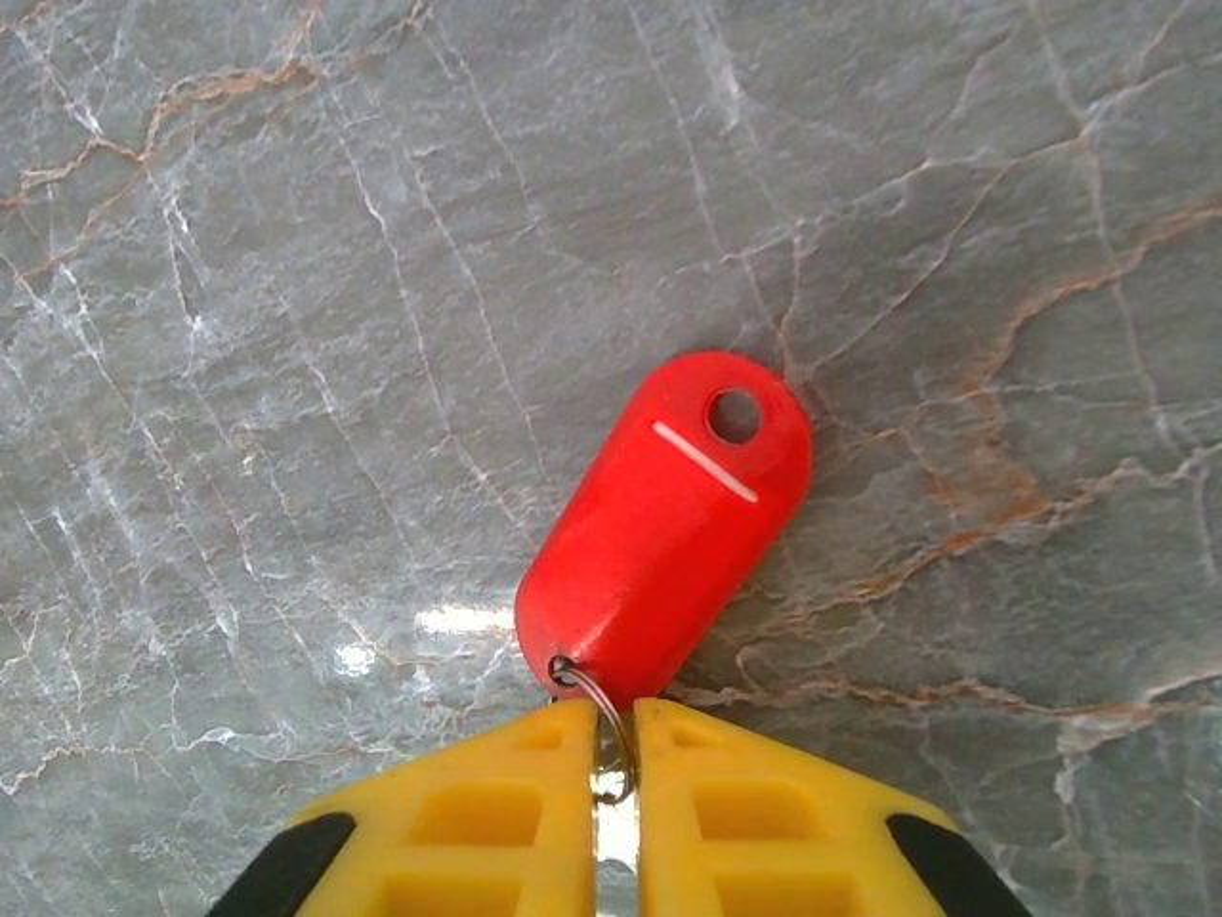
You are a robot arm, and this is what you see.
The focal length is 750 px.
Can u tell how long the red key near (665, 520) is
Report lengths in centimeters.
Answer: around 4.5 cm
